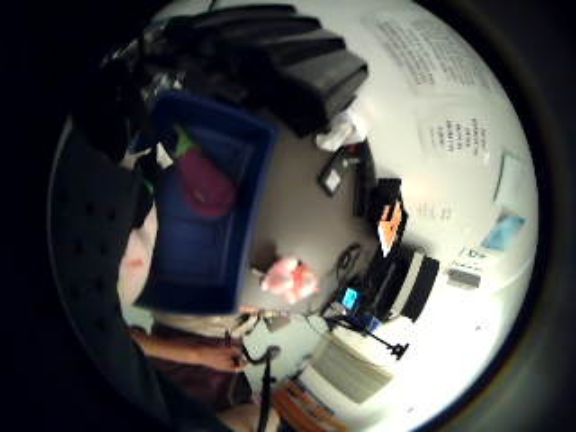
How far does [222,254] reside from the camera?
0.902 ft

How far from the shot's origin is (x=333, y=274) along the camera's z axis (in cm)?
49.6

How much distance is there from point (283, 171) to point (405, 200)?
70.5 centimetres

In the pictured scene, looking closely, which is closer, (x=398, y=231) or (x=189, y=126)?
(x=189, y=126)

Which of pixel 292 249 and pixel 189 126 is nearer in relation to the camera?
pixel 189 126

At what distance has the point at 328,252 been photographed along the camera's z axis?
0.465m

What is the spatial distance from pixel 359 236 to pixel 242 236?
19.80 inches

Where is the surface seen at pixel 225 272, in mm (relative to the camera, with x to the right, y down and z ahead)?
(-151, 147, 272)

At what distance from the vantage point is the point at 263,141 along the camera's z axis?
245 millimetres

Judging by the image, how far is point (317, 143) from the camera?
394 mm

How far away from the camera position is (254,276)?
332 mm

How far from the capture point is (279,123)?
0.332m

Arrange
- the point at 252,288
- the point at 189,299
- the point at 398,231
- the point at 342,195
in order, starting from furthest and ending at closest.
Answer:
1. the point at 398,231
2. the point at 342,195
3. the point at 252,288
4. the point at 189,299

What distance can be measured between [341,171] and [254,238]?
0.337 m

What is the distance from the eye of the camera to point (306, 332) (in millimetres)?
1445

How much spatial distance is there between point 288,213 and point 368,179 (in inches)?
14.47

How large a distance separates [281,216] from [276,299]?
0.264 meters

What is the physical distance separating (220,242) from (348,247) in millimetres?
468

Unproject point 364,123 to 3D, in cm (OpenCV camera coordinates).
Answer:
(22.0, -26.0, 34.0)

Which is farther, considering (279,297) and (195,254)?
(279,297)

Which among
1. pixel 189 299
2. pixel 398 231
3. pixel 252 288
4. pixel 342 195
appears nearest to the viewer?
pixel 189 299

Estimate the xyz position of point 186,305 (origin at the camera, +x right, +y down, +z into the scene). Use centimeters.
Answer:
(-19.4, 17.8, 17.0)

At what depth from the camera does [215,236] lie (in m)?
0.265
